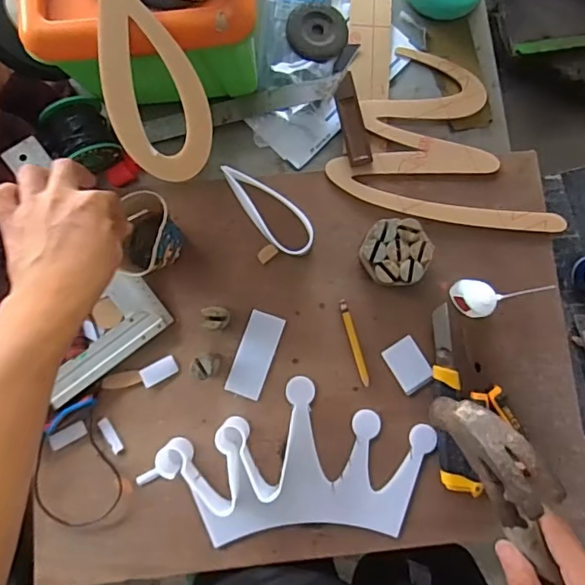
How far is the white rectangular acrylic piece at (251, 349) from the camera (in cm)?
59.6
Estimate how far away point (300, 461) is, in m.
0.545
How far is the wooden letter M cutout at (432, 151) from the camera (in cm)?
63.1
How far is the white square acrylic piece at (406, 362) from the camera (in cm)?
59.4
